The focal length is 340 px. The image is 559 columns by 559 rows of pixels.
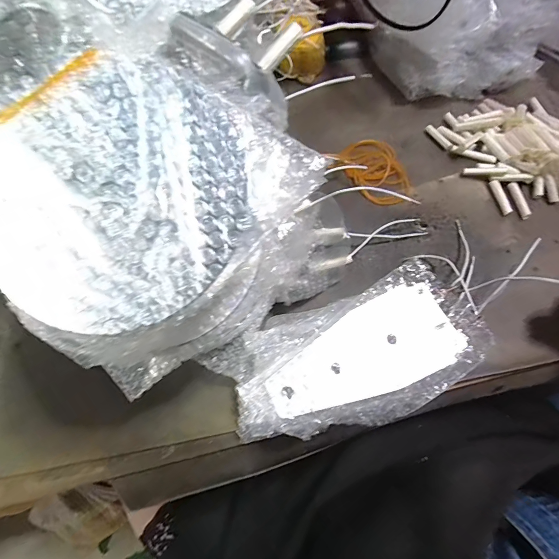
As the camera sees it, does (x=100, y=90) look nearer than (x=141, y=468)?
Yes

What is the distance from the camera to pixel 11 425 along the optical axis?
267mm

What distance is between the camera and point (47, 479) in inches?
10.08

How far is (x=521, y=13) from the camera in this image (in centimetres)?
34.6

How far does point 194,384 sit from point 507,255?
29.8 cm

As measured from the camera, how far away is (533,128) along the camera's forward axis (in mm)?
351

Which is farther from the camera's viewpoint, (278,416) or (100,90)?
(278,416)

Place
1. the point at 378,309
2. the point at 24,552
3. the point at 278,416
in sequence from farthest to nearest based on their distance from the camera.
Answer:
1. the point at 24,552
2. the point at 378,309
3. the point at 278,416

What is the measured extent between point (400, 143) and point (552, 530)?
13.58 inches

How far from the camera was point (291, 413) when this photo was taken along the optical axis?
0.227m

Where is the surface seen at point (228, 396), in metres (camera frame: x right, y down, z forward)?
(-0.041, 0.095, 0.277)

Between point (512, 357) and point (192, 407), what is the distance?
0.863 ft

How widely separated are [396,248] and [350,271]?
47 millimetres

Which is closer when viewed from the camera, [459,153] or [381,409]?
[381,409]

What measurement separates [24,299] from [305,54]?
379 mm

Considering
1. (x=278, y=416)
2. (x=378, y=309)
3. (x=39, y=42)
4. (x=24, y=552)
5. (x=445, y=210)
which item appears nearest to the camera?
(x=39, y=42)

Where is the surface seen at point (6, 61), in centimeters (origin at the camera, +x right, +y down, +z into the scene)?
(-11.6, -9.3, 14.5)

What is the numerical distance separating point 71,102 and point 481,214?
0.336 metres

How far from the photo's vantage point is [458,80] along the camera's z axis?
0.376 m

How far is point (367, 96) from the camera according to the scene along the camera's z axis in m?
0.400

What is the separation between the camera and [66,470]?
0.846 ft

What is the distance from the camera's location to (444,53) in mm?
352

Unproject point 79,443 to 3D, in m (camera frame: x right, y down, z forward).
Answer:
(-0.155, 0.127, 0.265)
